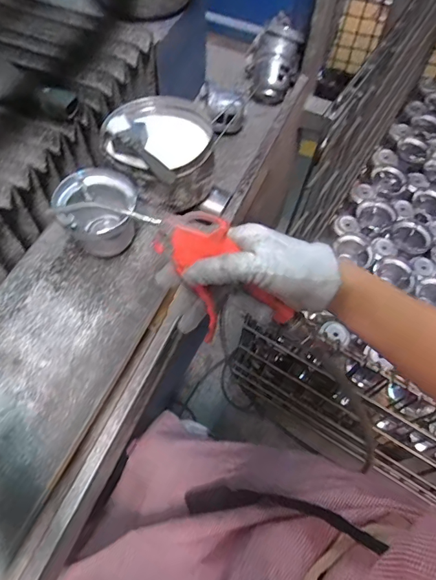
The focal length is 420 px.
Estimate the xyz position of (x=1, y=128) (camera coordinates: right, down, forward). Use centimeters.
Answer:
(-26.5, -19.8, 51.0)

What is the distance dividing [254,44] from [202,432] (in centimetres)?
88.7

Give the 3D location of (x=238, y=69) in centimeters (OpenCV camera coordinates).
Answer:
(4.2, -45.9, 86.4)

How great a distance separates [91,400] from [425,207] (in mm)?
862

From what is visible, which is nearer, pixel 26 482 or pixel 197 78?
pixel 26 482

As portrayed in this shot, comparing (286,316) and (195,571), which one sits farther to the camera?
(195,571)

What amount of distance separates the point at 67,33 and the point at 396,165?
773mm

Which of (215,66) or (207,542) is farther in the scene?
(215,66)

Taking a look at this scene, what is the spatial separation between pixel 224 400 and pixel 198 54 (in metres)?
0.818

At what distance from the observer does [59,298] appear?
1.637ft

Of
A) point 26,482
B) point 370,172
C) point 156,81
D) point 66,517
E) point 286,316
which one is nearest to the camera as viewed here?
point 286,316

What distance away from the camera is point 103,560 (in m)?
0.529

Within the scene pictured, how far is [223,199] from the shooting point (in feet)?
2.142

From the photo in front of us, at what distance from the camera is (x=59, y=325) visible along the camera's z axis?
0.483 metres

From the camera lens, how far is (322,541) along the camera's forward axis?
43.7cm

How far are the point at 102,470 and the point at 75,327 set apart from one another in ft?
0.567

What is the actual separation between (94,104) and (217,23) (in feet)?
1.532

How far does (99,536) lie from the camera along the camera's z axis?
2.100ft

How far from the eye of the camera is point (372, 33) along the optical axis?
1306 millimetres

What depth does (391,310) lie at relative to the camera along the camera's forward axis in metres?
0.353

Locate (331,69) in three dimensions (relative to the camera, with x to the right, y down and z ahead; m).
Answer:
(0.397, -0.773, 1.457)

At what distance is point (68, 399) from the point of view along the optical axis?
448 millimetres

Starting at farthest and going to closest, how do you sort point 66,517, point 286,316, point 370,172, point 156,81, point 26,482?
point 370,172 > point 156,81 > point 66,517 > point 26,482 > point 286,316
